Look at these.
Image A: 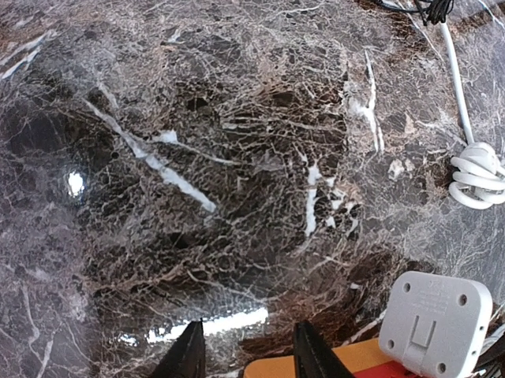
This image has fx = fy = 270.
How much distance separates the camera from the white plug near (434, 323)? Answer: 4.1 inches.
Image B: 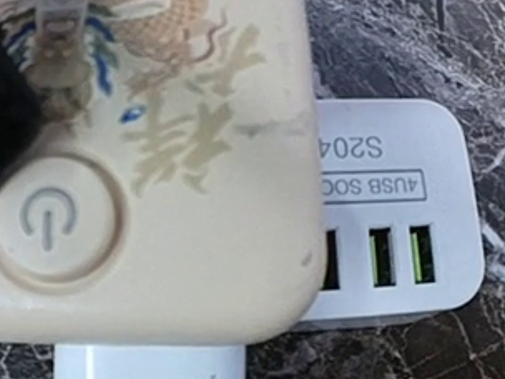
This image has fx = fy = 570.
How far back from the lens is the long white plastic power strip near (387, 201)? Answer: 4.8 inches.
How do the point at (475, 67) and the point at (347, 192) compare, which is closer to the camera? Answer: The point at (347, 192).
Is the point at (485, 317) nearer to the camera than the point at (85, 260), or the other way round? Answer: The point at (85, 260).
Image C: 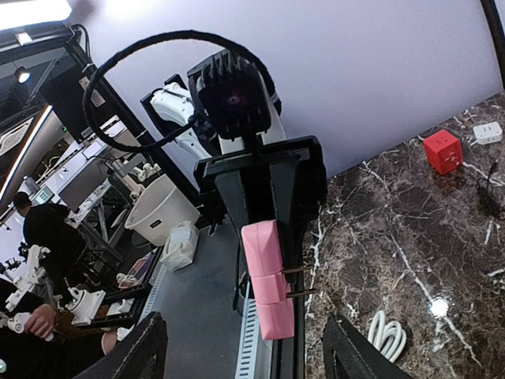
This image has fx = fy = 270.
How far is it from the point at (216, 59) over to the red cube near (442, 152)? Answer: 18.7 inches.
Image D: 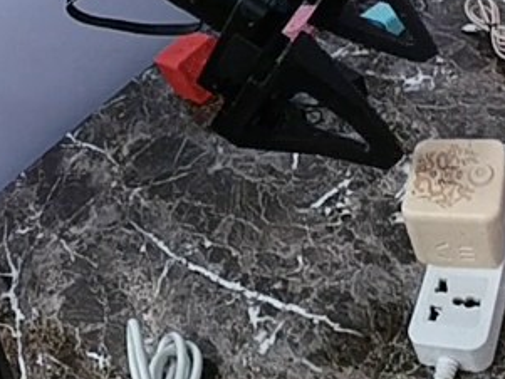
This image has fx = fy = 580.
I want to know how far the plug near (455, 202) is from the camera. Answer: 11.7 inches.
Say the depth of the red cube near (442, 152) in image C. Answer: 16.4 inches.
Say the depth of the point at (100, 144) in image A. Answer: 4.6 inches.
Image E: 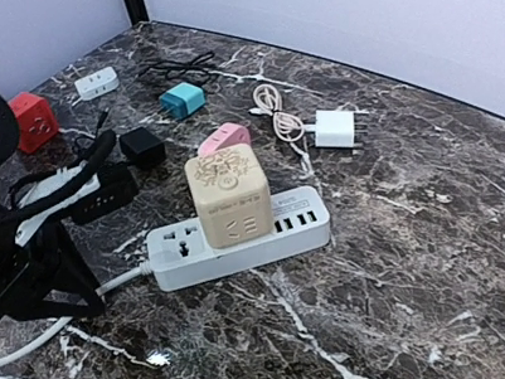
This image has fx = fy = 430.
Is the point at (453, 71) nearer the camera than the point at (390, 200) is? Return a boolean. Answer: False
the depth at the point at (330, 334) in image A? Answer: 6.0 inches.
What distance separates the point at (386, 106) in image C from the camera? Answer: 23.3 inches.
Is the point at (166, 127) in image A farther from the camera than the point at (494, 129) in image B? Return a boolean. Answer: False
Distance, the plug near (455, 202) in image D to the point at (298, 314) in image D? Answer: 6.1 inches.
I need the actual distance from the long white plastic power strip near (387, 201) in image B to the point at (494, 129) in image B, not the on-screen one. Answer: 2.6 inches.
